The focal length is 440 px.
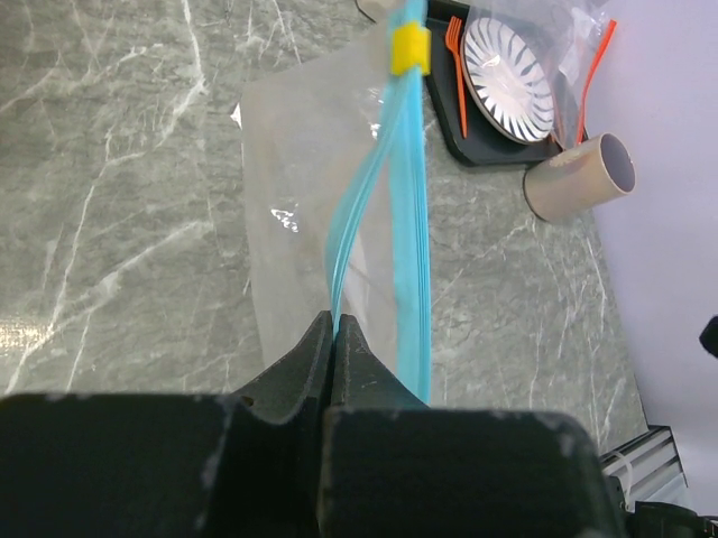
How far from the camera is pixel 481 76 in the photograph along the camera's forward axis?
0.622m

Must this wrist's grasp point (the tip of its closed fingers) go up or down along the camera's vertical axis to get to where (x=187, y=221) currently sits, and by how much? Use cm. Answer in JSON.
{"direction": "up", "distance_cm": 5.9}

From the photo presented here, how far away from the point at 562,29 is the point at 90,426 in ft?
2.779

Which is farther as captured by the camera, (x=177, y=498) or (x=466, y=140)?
(x=466, y=140)

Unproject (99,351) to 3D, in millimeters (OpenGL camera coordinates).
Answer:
(-180, -55, -303)

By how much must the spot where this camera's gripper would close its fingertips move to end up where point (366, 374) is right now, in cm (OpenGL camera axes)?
(0.8, -0.4, 5.8)

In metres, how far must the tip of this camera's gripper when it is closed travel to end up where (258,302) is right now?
0.239

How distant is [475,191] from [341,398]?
0.531 meters

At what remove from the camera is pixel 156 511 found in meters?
0.029

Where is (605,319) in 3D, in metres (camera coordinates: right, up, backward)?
(0.383, -0.074, -0.674)

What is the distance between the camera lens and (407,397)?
80 millimetres

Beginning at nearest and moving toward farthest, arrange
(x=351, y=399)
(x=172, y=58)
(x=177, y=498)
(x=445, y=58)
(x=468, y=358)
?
(x=177, y=498) → (x=351, y=399) → (x=172, y=58) → (x=468, y=358) → (x=445, y=58)

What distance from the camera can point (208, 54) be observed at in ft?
1.323

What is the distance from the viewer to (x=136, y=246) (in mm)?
332

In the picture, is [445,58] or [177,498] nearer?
[177,498]

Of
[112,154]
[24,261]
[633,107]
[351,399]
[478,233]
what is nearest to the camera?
[351,399]

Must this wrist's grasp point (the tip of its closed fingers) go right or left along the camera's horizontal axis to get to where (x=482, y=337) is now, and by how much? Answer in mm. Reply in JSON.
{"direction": "right", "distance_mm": 153}

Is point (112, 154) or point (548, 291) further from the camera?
point (548, 291)

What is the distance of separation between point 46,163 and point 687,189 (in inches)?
31.62

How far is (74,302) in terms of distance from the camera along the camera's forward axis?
30.2cm

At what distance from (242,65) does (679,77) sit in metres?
0.652

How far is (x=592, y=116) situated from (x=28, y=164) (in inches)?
32.26

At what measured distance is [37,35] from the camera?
12.91 inches

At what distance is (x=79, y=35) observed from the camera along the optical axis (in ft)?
1.130

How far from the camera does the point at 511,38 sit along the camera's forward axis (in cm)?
68.5

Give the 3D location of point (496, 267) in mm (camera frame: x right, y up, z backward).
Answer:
(177, 6, -558)

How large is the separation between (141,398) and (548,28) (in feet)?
2.748
